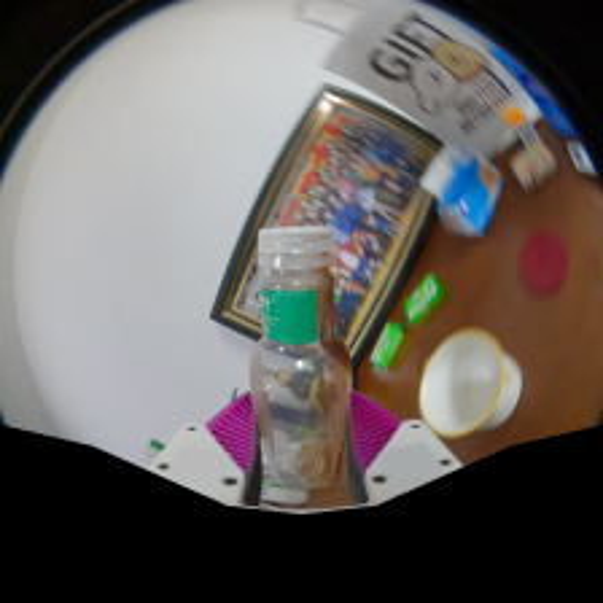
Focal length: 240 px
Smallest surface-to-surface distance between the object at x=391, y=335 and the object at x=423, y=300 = 3.5 cm
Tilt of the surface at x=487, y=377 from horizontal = 24°
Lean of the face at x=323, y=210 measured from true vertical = 11°
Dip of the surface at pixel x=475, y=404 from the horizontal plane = 29°
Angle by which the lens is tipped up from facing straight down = 78°
